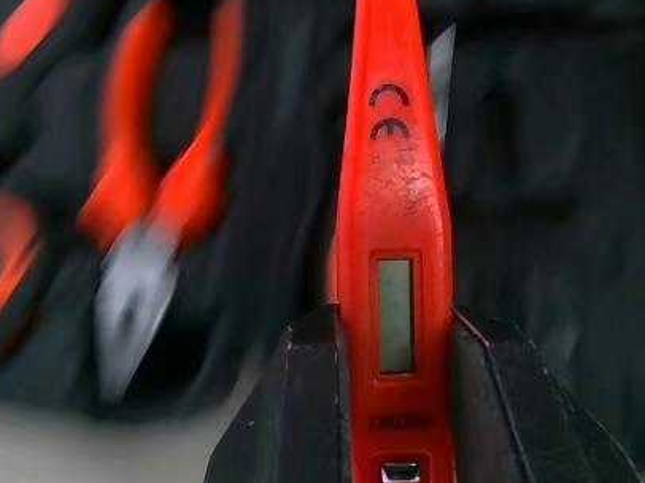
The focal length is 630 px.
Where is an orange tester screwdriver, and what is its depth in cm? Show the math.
Pixel: (394, 240)
Opposite edges: (334, 257), (450, 256)
Apparent size = sqrt((450 - 334)^2 + (257 - 256)^2) = 116 px
Real size: about 1.7 cm
Distance = focal length * real size / apparent size = 630 * 1.7 / 116 = 9.2 cm
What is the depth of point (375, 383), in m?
0.09
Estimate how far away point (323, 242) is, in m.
0.19
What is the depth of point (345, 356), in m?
0.08
